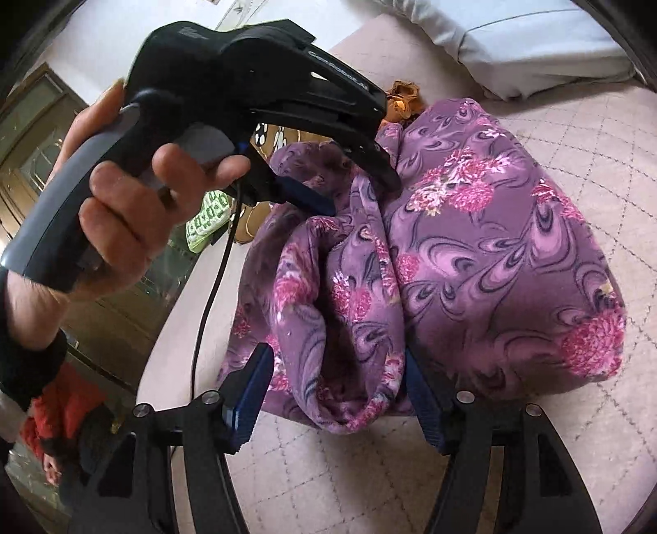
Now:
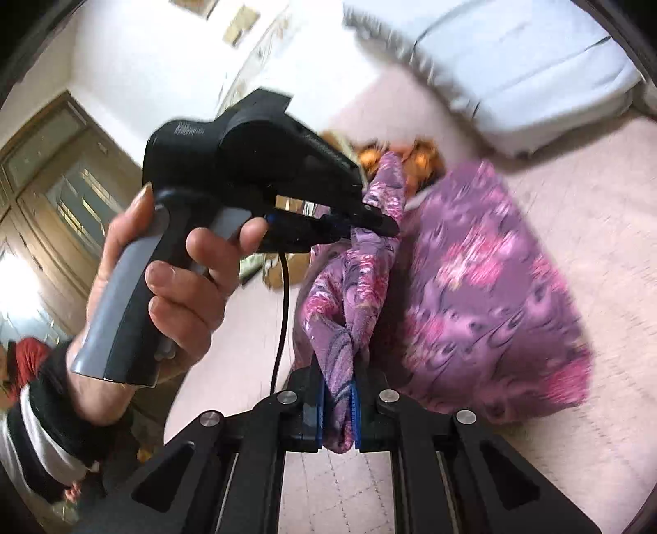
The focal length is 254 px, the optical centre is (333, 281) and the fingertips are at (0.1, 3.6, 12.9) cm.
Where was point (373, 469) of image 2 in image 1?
[327, 451]
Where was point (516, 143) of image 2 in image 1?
[506, 82]
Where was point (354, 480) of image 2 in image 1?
[305, 462]
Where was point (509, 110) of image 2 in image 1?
[499, 42]
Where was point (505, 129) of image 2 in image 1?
[494, 60]
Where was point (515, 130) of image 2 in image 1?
[506, 63]
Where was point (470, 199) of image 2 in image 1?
[452, 129]
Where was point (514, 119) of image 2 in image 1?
[505, 52]
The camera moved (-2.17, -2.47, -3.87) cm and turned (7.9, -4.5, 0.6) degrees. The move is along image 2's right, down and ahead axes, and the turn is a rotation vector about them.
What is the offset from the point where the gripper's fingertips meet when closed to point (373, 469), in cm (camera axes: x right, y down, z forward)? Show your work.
In image 1: (327, 451)
Lens distortion: too large to triangulate
Depth by eye: about 14.3 cm
Right of the camera: about 2.8 cm
Down from the camera: about 13.4 cm
From the fingertips = (right, down, depth) - fingertips = (2.8, 13.4, 14.3) - (0.1, 3.6, 12.9) = (2.7, 9.8, 1.4) cm
Is that point where the fingertips would close? no
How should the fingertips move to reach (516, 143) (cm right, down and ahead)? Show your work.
In image 1: (506, 82)
Lens distortion: too large to triangulate
Depth by eye: about 18.4 cm
Right of the camera: about 19.2 cm
Down from the camera: about -14.5 cm
From the fingertips = (right, down, depth) - fingertips = (19.2, -14.5, 18.4) - (0.1, 3.6, 12.9) = (19.1, -18.1, 5.5) cm
Is that point where the fingertips would close? no
